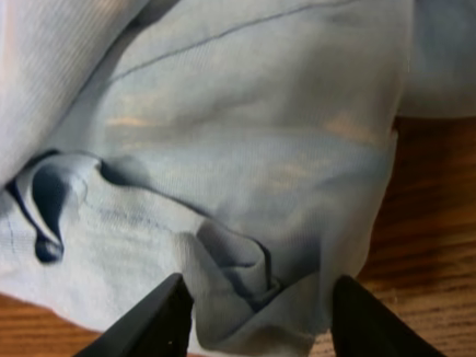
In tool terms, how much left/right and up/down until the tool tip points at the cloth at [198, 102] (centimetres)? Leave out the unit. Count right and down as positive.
[-1.3, -5.1]
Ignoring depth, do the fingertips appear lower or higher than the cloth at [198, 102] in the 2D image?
lower
